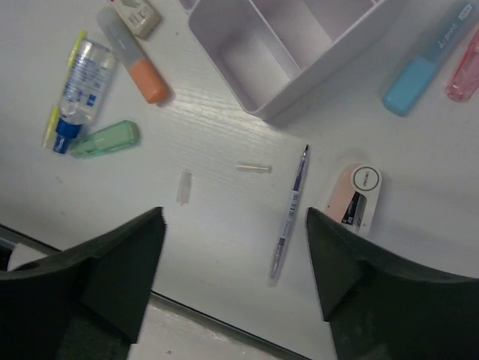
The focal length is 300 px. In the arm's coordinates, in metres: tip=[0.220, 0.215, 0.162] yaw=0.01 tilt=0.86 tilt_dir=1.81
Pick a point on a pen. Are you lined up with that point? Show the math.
Pen: at (287, 228)
Spot straight below the gripper: (279, 191)
Offset right in the image ≈ 0.008 m
Offset up in the image ≈ -0.036 m
Image right, in the arm's axes = (cos(yaw), sin(yaw)) = (cos(0.01), sin(0.01)) = (1.000, 0.010)
Image up, in the arm's axes = (-sin(yaw), cos(yaw)) = (-0.010, 1.000)
Move = offset right * image right + offset up * image up = 0.008 * (1.000, 0.010) + (-0.036) * (-0.010, 1.000) = (0.008, -0.036) m
Goal = tip + move = (0.220, 0.215) + (0.008, -0.036) = (0.228, 0.179) m
Distance to move = sqrt(0.008^2 + (-0.036)^2) = 0.037 m
Lined up (within 0.02 m)? 0.037 >= 0.02, so no
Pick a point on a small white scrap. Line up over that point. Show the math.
Small white scrap: at (185, 183)
Spot straight below the gripper: (279, 191)
Offset right in the image ≈ -0.101 m
Offset up in the image ≈ 0.006 m
Image right, in the arm's axes = (cos(yaw), sin(yaw)) = (cos(0.01), sin(0.01)) = (1.000, 0.010)
Image up, in the arm's axes = (-sin(yaw), cos(yaw)) = (-0.010, 1.000)
Move = offset right * image right + offset up * image up = -0.101 * (1.000, 0.010) + 0.006 * (-0.010, 1.000) = (-0.101, 0.005) m
Goal = tip + move = (0.220, 0.215) + (-0.101, 0.005) = (0.119, 0.220) m
Distance to move = sqrt((-0.101)^2 + 0.005^2) = 0.101 m
Already lined up (within 0.02 m)? 0.101 >= 0.02, so no
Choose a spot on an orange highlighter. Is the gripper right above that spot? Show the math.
Orange highlighter: at (153, 88)
Spot straight below the gripper: (279, 191)
Offset right in the image ≈ -0.126 m
Offset up in the image ≈ 0.103 m
Image right, in the arm's axes = (cos(yaw), sin(yaw)) = (cos(0.01), sin(0.01)) = (1.000, 0.010)
Image up, in the arm's axes = (-sin(yaw), cos(yaw)) = (-0.010, 1.000)
Move = offset right * image right + offset up * image up = -0.126 * (1.000, 0.010) + 0.103 * (-0.010, 1.000) = (-0.127, 0.102) m
Goal = tip + move = (0.220, 0.215) + (-0.127, 0.102) = (0.093, 0.317) m
Distance to move = sqrt((-0.127)^2 + 0.102^2) = 0.163 m
Lined up (within 0.02 m)? 0.163 >= 0.02, so no
